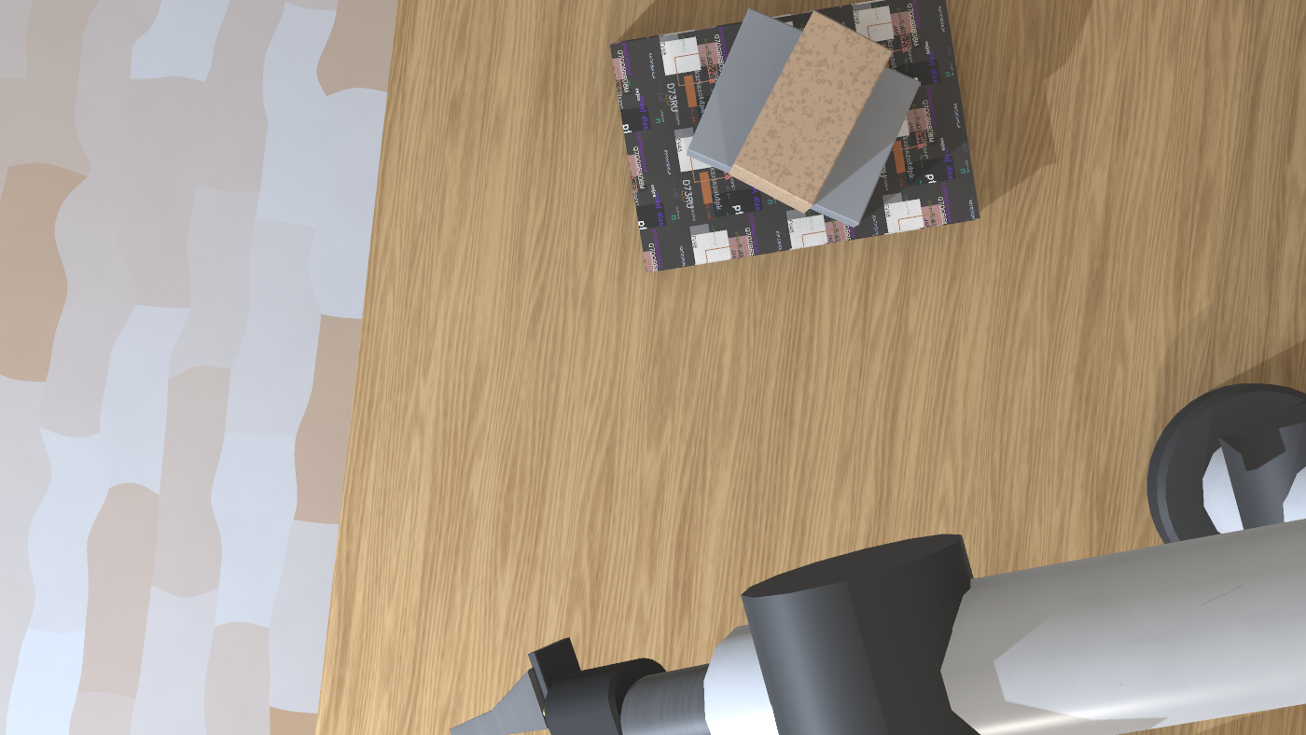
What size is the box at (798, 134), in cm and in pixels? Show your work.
True size ≈ 9.7 cm
Edge pixels: (767, 194), (853, 31)
Apparent size = sqrt((853 - 767)^2 + (194 - 31)^2) = 184 px
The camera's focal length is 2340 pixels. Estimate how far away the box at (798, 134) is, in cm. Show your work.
Depth = focal length * true size / apparent size = 2340 * 9.7 / 184 = 123.4 cm
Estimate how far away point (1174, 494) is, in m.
1.326
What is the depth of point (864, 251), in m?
1.359
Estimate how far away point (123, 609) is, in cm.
206.3
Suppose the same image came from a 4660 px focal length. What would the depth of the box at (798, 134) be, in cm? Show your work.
Depth = focal length * true size / apparent size = 4660 * 9.7 / 184 = 245.7 cm
